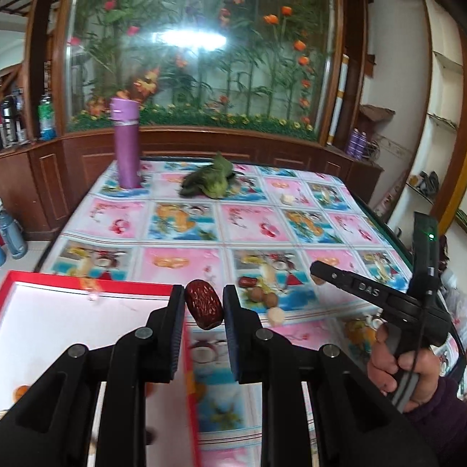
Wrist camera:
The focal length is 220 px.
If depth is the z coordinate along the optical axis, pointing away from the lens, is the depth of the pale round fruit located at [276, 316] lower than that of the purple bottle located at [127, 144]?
yes

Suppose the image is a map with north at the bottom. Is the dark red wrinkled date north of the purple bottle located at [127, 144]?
yes

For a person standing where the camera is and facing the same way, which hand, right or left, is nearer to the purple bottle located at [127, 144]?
left

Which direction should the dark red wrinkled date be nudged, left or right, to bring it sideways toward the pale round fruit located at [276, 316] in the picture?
right

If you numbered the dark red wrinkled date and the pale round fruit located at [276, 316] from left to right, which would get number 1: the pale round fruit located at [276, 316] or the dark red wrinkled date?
the dark red wrinkled date

